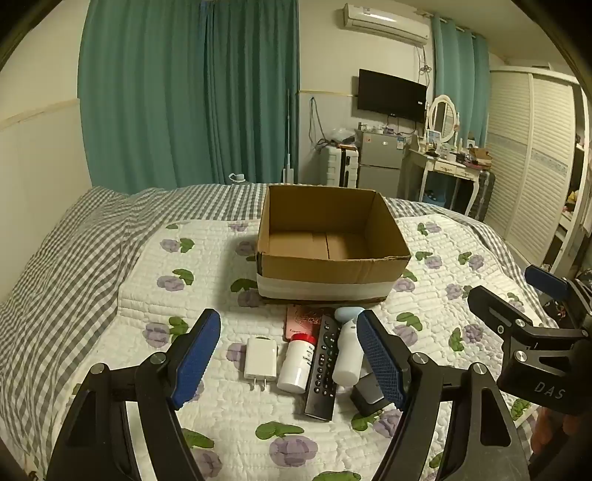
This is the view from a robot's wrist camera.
Q1. From the camera's point of view, which is nearer: the white handheld gadget at pixel (348, 352) or the dark grey box at pixel (366, 398)?
A1. dark grey box

Q2. Which is farther out, the pale blue case at pixel (348, 313) or the black remote at pixel (323, 368)?
A2. pale blue case

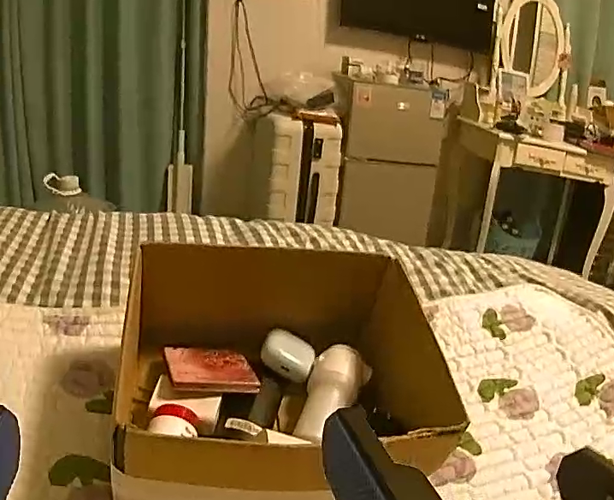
Q3. From the camera's point of view, which is nearer: the cardboard box at pixel (255, 464) or point (155, 23)?
A3. cardboard box at pixel (255, 464)

Q4. Which is farther out, point (109, 170) or point (46, 235)?
A4. point (109, 170)

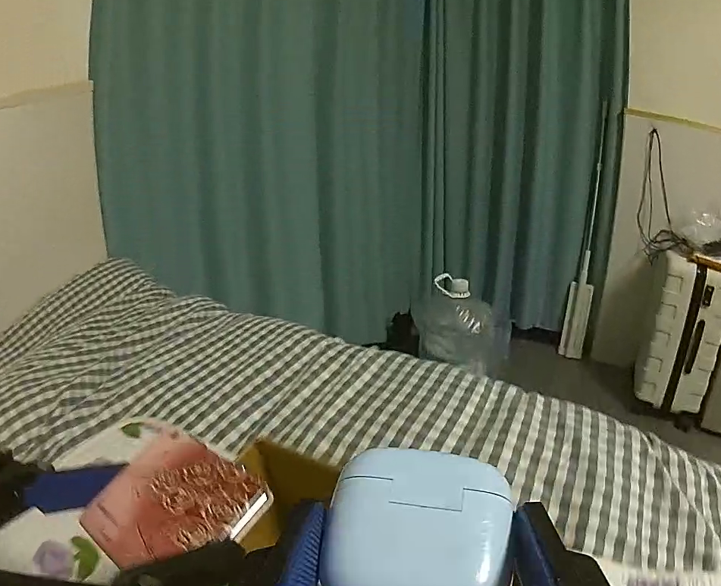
Q5. From the camera's point of view, which is nearer: the pale blue case at pixel (418, 540) or point (352, 255)?
A5. pale blue case at pixel (418, 540)

Q6. Which is farther out, point (346, 155) or point (176, 568)?
A6. point (346, 155)

